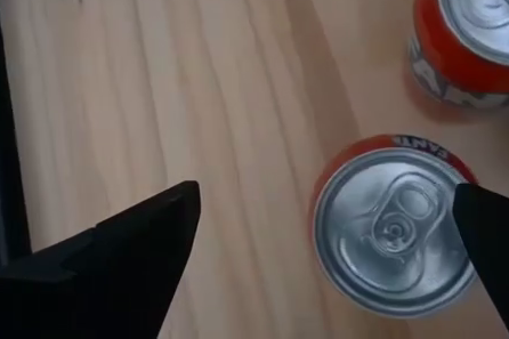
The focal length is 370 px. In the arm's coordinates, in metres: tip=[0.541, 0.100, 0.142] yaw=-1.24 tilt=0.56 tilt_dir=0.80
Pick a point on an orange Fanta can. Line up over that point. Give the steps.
Orange Fanta can: pixel (394, 227)
Spot straight below the gripper: (341, 199)
Gap right in the picture ≈ 0.017 m
Gap up in the picture ≈ -0.008 m
Picture right, in the arm's axes = (cos(yaw), sin(yaw)) = (cos(-1.24), sin(-1.24)) = (0.325, -0.946)
Picture up, in the arm's axes = (-sin(yaw), cos(yaw)) = (0.946, 0.325)
Move = gap right · picture right + gap up · picture up = 0.017 · (0.325, -0.946) + (-0.008) · (0.946, 0.325) = (-0.002, -0.019) m
New position = tip + move = (0.541, 0.100) + (-0.002, -0.019) = (0.539, 0.081) m
Distance to move = √((-0.002)² + (-0.019)²) = 0.019 m
Lined up before the move (within 0.02 m)? 0.019 < 0.02, so yes
